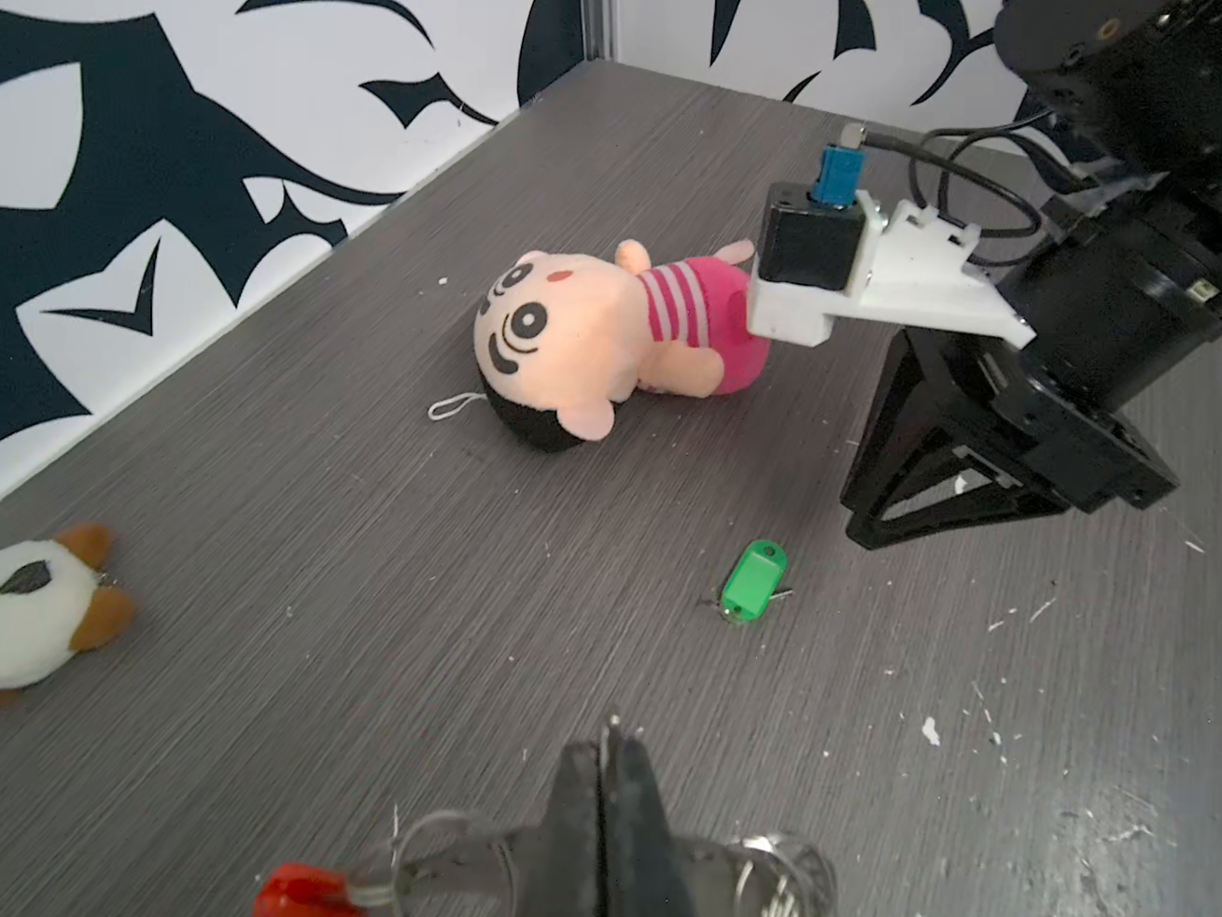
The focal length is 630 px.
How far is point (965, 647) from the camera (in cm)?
30.9
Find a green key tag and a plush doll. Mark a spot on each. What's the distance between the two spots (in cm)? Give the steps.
Green key tag: pixel (753, 582), depth ≈ 33.1 cm
Plush doll: pixel (37, 609), depth ≈ 30.9 cm
Gap across the image ≈ 36.0 cm
Depth gap = 33.1 - 30.9 = 2.2 cm
Straight-line distance = √(gap across the image² + depth gap²) = √(36.0² + 2.2²) = 36.1 cm
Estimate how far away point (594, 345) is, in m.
0.339
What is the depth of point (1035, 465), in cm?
22.1
